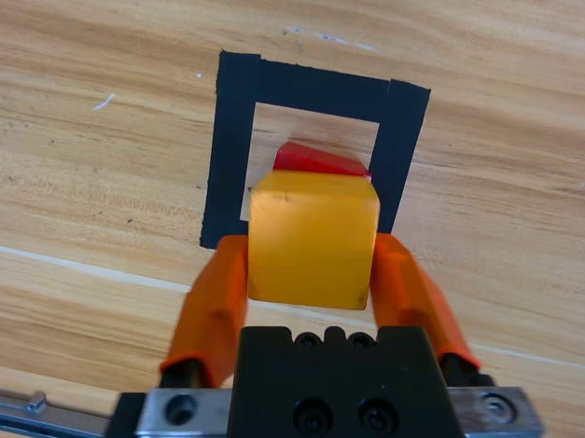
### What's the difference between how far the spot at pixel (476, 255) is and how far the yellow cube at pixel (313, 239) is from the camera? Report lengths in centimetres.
7.7 centimeters

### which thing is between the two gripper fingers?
the yellow-orange block

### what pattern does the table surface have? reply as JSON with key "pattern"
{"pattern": "wood grain"}

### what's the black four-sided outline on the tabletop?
It's a square frame that looks to be made of black tape.

